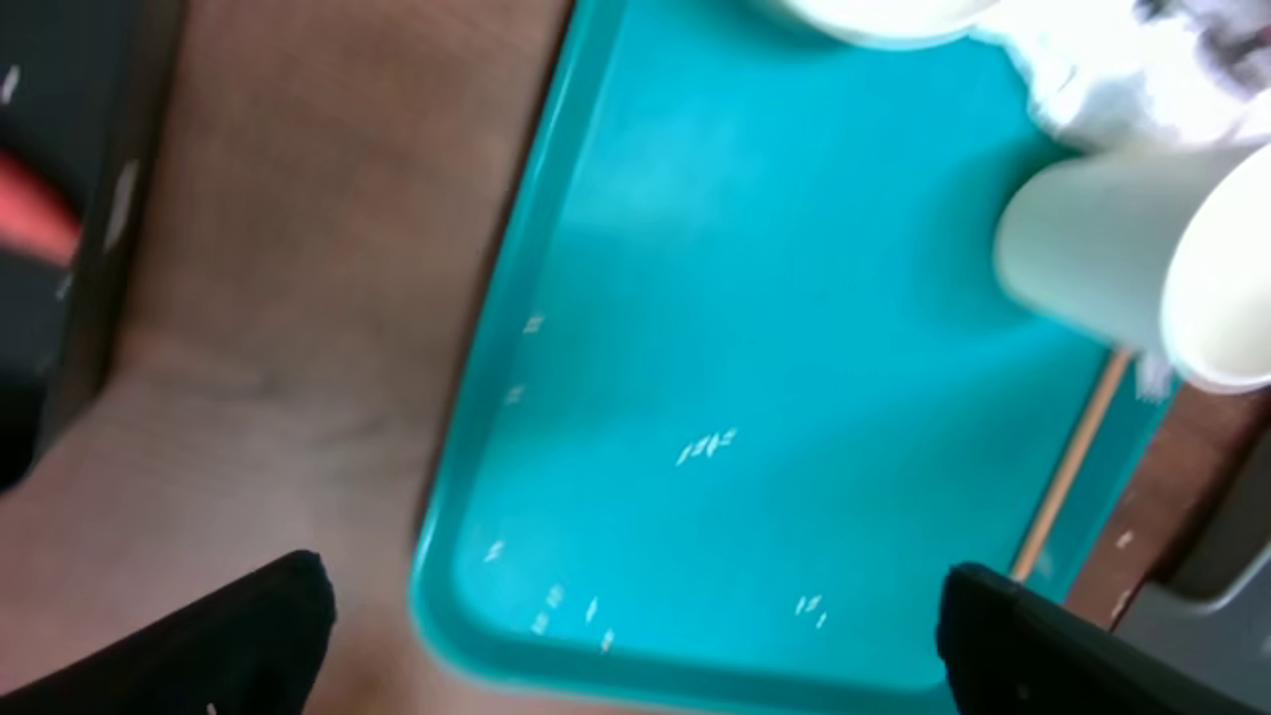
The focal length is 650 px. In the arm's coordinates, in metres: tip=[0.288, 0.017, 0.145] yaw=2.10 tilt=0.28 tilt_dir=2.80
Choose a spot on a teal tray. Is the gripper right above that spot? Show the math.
Teal tray: at (769, 406)
Going straight down, the gripper lands at: (546, 340)
Error right in the picture ≈ 0.089 m
Error up in the picture ≈ -0.031 m
Picture right, in the arm's axes = (cos(yaw), sin(yaw)) = (cos(2.10), sin(2.10)) = (-0.505, 0.863)
Picture up, in the arm's axes = (-sin(yaw), cos(yaw)) = (-0.863, -0.505)
Move = error right × picture right + error up × picture up = 0.089 × (-0.505, 0.863) + (-0.031) × (-0.863, -0.505) = (-0.018, 0.092) m
Target = tip + move = (0.288, 0.017) + (-0.018, 0.092) = (0.270, 0.109) m
Distance to move = √((-0.018)² + 0.092²) = 0.094 m
Lined up (within 0.02 m)? 0.094 ≥ 0.02, so no
